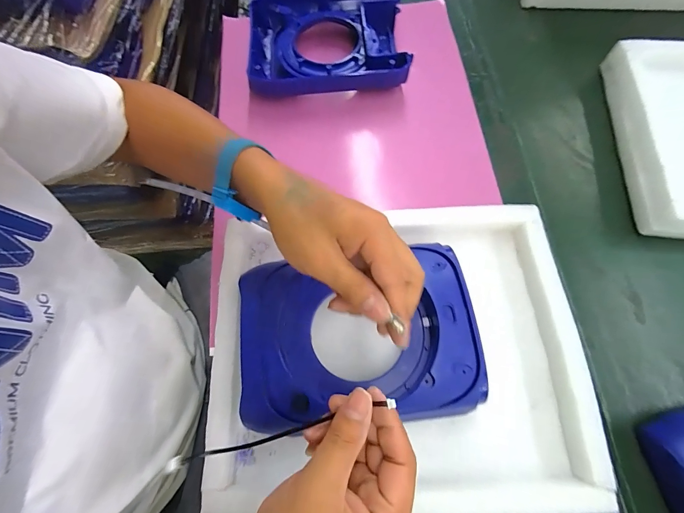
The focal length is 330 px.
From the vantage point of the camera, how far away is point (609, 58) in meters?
0.49

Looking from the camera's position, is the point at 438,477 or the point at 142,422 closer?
the point at 438,477

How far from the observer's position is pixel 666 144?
55.0cm

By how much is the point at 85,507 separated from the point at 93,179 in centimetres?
53.1

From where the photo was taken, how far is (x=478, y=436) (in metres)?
0.32

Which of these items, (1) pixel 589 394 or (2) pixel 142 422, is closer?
(1) pixel 589 394

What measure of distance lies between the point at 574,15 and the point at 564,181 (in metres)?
0.34

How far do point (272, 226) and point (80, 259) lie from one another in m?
0.22

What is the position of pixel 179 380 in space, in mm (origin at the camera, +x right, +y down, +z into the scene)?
(-190, 145, 379)

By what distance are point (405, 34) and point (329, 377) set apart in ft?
1.71

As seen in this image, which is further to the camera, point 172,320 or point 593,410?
point 172,320

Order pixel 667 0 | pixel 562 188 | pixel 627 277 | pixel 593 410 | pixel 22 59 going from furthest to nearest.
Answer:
pixel 667 0
pixel 562 188
pixel 627 277
pixel 593 410
pixel 22 59

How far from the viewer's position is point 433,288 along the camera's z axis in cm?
30.7

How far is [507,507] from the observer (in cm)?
27.8

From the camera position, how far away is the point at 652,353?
1.210ft

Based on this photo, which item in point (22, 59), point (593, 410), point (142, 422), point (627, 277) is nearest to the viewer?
point (22, 59)

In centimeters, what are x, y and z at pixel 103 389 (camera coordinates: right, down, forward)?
(-24.0, 13.5, 32.8)

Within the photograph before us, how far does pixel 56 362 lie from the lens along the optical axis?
0.31 metres

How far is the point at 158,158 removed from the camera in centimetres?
33.3

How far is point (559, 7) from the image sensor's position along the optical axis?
557mm

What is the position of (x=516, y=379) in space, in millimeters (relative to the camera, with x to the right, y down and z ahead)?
(181, 127, 337)

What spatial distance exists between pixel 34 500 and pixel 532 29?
0.89m

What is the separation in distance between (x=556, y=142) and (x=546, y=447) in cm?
40.5
